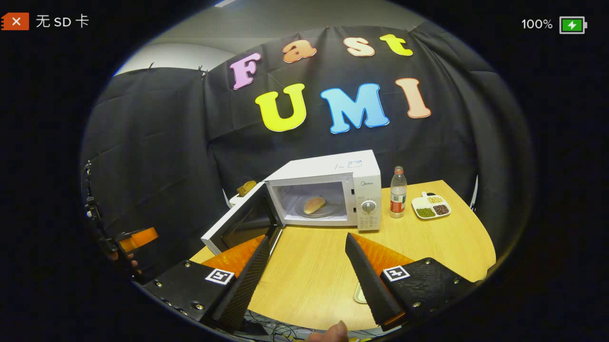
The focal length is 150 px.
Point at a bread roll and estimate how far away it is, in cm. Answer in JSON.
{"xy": [314, 204], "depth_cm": 62.6}
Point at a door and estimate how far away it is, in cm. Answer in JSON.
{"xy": [238, 222], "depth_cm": 35.3}
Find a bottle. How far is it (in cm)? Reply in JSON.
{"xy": [397, 193], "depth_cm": 44.3}
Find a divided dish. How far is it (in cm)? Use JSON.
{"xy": [431, 207], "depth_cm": 42.2}
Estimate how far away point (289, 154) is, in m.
0.827
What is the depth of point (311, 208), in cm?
61.4
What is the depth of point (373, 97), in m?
0.613
